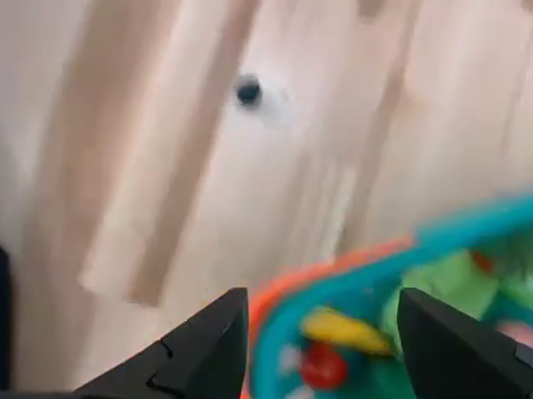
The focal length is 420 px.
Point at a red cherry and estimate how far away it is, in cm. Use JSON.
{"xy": [323, 369], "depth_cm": 24.8}
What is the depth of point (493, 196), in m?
0.277
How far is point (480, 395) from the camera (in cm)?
7.0
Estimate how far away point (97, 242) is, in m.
0.231
